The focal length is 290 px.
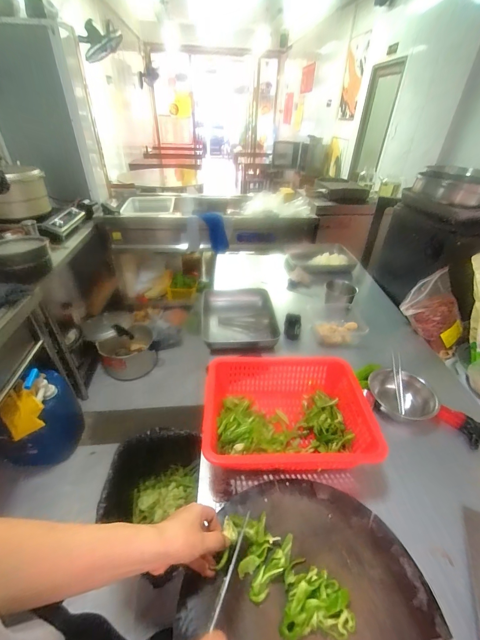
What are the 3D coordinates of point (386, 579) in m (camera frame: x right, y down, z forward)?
(0.207, 0.367, 0.408)

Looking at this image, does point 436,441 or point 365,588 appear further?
point 436,441

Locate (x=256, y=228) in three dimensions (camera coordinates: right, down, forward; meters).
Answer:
(0.108, -0.600, 1.901)

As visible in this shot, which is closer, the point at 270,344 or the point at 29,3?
the point at 270,344

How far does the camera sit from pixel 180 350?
1920 millimetres

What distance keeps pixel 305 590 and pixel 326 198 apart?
2.037 m

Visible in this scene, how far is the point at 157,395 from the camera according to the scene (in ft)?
5.830

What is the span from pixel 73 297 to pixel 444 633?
2164 millimetres

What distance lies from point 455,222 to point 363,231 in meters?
1.222

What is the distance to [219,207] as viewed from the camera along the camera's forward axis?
2.279 m

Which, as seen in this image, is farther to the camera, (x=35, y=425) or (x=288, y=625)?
(x=35, y=425)

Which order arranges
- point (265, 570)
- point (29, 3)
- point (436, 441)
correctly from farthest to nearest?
point (29, 3) → point (436, 441) → point (265, 570)

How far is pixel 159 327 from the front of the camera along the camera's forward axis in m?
2.019

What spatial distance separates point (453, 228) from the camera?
87.0 centimetres

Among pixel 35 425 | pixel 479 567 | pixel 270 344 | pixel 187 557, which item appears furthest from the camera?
pixel 35 425

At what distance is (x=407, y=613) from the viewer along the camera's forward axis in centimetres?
38.0

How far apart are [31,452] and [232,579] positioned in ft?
4.467

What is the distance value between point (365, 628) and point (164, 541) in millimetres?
283

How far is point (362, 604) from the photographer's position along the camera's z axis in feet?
1.272

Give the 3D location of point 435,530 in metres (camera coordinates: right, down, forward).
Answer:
(0.344, 0.369, 0.507)

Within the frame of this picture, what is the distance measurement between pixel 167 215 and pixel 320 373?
1.613 metres

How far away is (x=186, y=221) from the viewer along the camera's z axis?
75.19 inches

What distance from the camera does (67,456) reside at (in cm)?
142.9
